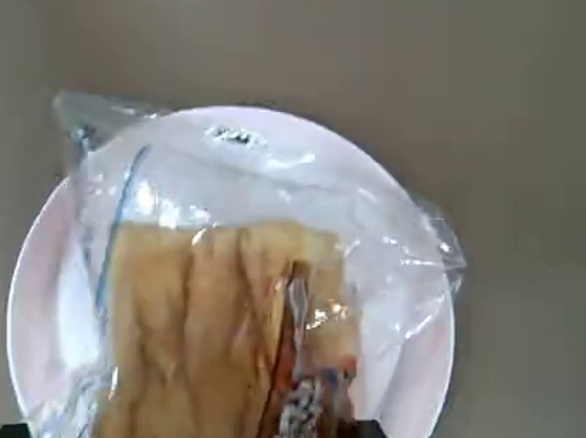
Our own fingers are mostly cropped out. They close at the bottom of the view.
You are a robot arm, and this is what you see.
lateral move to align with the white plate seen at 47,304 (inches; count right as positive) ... -2.8
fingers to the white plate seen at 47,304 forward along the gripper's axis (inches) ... 3.5
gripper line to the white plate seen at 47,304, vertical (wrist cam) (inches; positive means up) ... 0.5
